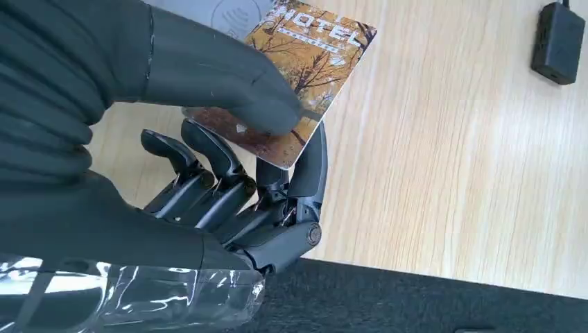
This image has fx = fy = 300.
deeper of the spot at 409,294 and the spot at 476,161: the spot at 409,294
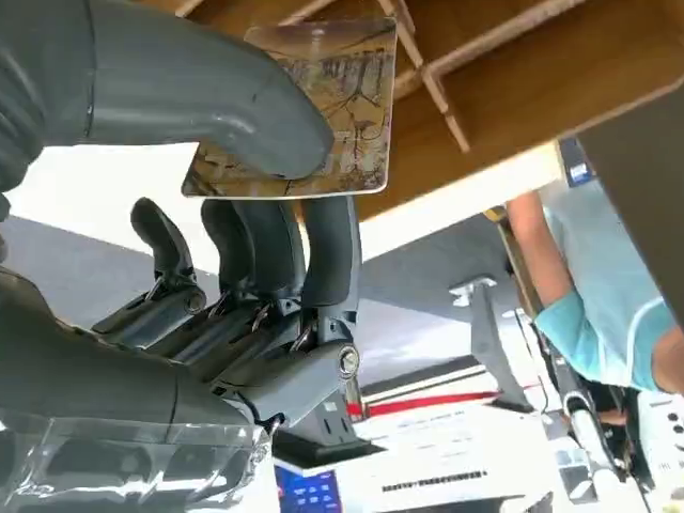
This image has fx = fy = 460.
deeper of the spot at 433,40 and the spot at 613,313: the spot at 613,313
